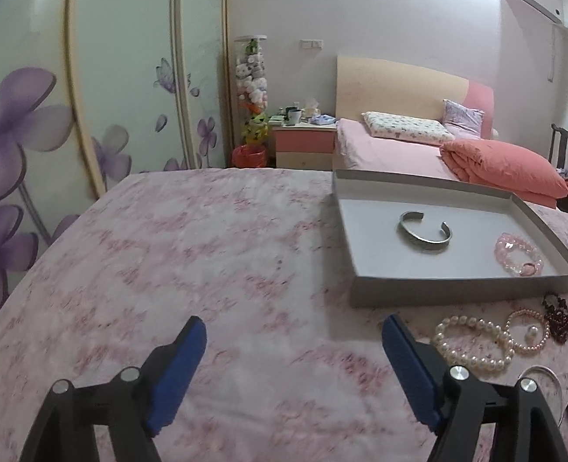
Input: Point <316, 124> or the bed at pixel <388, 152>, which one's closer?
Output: the bed at pixel <388, 152>
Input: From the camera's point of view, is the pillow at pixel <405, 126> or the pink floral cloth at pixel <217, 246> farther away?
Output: the pillow
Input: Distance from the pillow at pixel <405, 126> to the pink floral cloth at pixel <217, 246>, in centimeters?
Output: approx. 184.3 cm
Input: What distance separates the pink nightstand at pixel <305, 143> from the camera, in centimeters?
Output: approx. 192.0 cm
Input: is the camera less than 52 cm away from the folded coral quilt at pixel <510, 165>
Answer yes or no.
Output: no
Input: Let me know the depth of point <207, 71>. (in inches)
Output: approx. 62.1 in
